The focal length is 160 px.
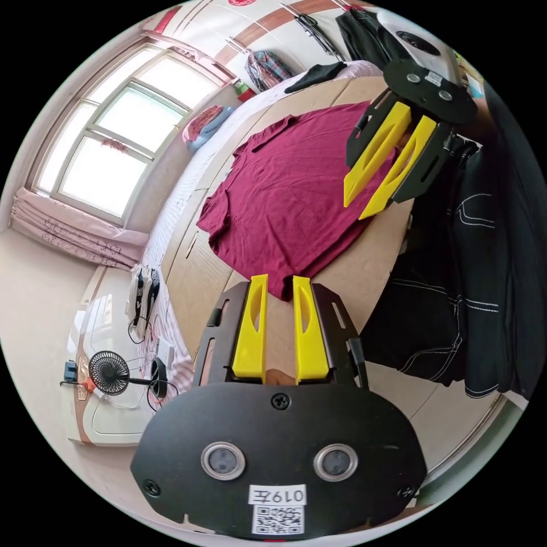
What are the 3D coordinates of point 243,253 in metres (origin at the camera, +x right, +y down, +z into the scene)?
(-0.101, -0.076, 0.486)

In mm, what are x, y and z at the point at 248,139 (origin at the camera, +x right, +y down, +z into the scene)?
(-176, -895, 801)

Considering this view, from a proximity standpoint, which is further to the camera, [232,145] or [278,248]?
[232,145]

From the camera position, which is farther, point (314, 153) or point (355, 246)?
point (314, 153)

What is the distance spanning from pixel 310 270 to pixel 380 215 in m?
0.190

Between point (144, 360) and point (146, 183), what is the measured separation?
337.1 cm

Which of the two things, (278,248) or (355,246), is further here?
(278,248)

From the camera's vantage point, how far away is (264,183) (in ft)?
1.716

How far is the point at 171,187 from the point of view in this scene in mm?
2709

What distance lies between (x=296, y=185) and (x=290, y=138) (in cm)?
32.4

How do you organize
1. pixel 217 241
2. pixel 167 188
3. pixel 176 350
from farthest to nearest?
pixel 167 188, pixel 176 350, pixel 217 241

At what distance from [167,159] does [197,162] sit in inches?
52.40

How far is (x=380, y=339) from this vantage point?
282 millimetres

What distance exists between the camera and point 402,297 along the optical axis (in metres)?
0.270

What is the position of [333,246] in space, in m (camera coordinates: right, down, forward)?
(0.119, -0.065, 0.317)

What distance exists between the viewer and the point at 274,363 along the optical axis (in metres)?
0.355

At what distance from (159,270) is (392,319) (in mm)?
1821

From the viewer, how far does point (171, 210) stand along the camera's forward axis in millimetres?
1881

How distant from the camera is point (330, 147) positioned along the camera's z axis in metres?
0.384

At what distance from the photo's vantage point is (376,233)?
275 millimetres

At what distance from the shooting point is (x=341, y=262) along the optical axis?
308 millimetres

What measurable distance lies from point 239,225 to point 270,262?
238 millimetres

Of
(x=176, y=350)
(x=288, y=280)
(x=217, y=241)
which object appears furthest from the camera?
(x=176, y=350)
